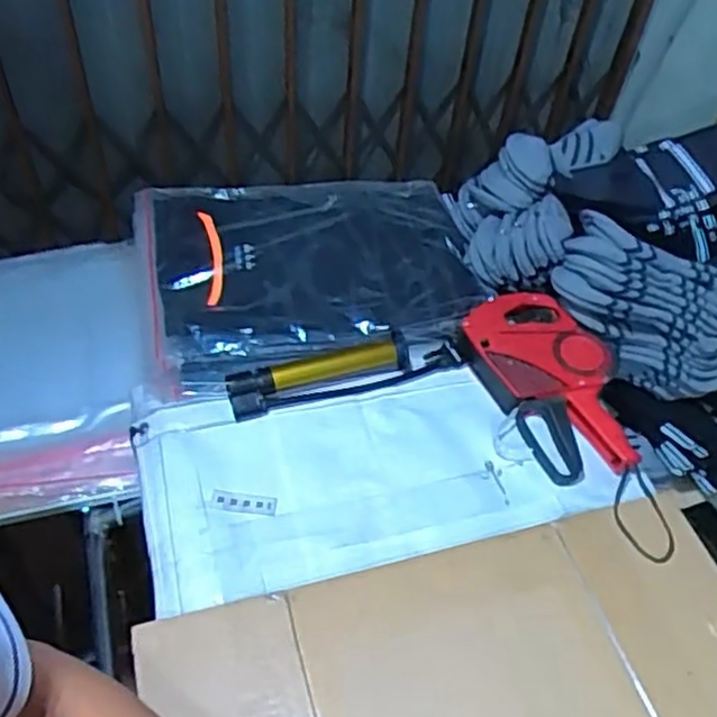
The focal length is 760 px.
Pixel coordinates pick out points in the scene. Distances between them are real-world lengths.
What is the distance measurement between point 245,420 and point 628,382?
45.3 cm

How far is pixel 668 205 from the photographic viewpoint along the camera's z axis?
1032mm

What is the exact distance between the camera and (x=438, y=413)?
798mm

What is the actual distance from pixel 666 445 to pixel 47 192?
151.7 cm

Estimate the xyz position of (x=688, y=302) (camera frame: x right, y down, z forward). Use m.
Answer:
(0.356, -0.060, 0.818)

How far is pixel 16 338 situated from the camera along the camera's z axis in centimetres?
98.7

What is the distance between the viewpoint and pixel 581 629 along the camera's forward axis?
631mm

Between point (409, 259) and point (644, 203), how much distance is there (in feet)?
1.235

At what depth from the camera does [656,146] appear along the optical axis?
3.532ft

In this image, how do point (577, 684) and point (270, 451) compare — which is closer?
point (577, 684)

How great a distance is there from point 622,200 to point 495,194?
250 mm

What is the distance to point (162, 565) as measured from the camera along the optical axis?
0.663 m

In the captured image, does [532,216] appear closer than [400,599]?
No

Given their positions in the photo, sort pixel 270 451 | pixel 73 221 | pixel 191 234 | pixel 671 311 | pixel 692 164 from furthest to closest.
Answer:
1. pixel 73 221
2. pixel 692 164
3. pixel 191 234
4. pixel 671 311
5. pixel 270 451

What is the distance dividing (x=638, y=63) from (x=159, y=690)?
1931 mm

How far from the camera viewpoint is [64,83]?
5.052 ft

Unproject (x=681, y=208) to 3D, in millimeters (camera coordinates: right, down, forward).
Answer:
(441, -205, 1034)

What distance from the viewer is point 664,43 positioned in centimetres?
188.3

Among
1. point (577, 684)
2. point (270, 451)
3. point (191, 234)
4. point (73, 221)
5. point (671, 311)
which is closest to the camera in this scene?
point (577, 684)

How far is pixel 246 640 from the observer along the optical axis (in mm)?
612

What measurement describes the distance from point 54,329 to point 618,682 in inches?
31.22

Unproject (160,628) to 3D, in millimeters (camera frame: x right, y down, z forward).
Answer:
(-159, 216, 606)

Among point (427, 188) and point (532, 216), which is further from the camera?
point (427, 188)
